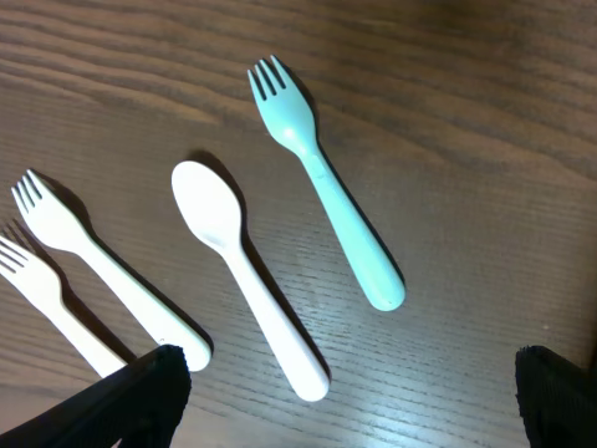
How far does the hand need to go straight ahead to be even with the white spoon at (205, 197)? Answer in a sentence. It's 14.3 centimetres.
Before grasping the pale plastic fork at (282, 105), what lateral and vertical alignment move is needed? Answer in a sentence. Slide 3.4 centimetres to the left and 3.4 centimetres up.
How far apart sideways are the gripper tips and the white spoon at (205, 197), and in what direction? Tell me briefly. From here, 8.0 centimetres to the left.
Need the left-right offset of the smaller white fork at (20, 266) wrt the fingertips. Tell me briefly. About 20.1 centimetres to the left, I think.
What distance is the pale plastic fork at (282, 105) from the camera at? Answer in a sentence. It's 22.2 centimetres away.
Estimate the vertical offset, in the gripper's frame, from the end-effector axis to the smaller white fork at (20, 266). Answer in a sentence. The TCP, moving up or down in the gripper's frame to center on the smaller white fork at (20, 266), needs to go 6.0 centimetres down.
